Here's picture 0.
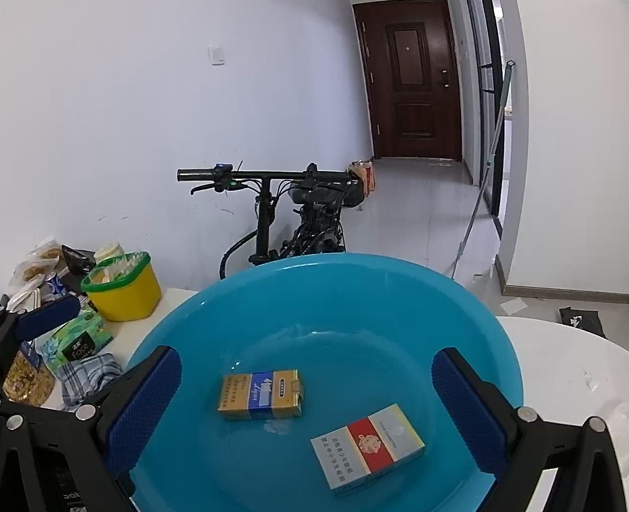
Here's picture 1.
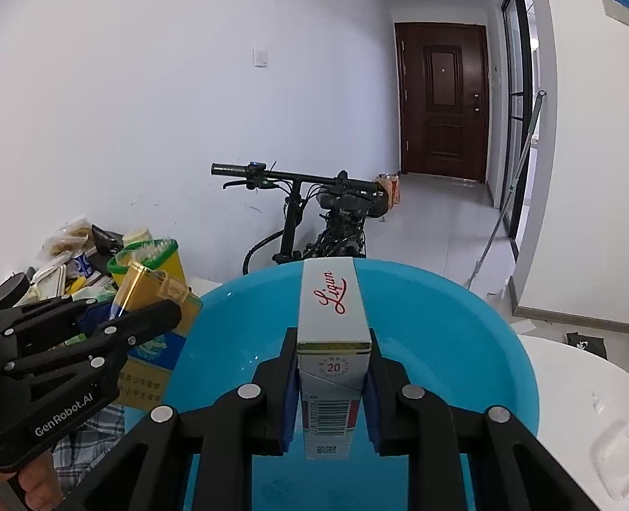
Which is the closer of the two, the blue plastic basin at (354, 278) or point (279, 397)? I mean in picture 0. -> Point (279, 397) is closer to the camera.
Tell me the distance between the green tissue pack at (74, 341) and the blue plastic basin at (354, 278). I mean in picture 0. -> My estimate is 44.3 cm.
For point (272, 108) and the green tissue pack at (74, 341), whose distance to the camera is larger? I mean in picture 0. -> I'd go with point (272, 108).
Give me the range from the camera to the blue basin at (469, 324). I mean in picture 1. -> Roughly 25.4 cm.
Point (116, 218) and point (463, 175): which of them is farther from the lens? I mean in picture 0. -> Point (463, 175), it's more distant.
